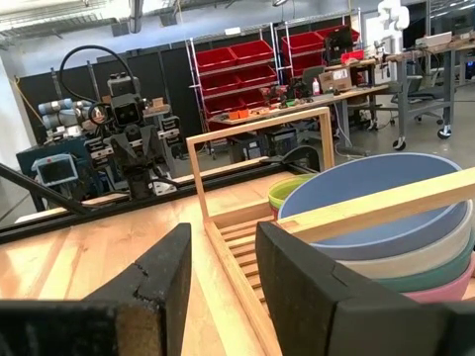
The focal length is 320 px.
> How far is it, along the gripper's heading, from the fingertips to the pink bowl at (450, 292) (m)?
Approximately 0.089 metres.
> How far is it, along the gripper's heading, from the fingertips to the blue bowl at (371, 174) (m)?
Approximately 0.211 metres.
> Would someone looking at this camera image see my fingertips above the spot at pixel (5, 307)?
Yes.
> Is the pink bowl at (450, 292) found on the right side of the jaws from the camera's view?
Yes.
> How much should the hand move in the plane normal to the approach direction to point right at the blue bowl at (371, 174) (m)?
Right: 0.173 metres and down: 0.052 metres.
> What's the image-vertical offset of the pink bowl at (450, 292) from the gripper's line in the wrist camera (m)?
Down: 0.099 metres.
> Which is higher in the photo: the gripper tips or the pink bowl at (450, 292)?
The gripper tips.
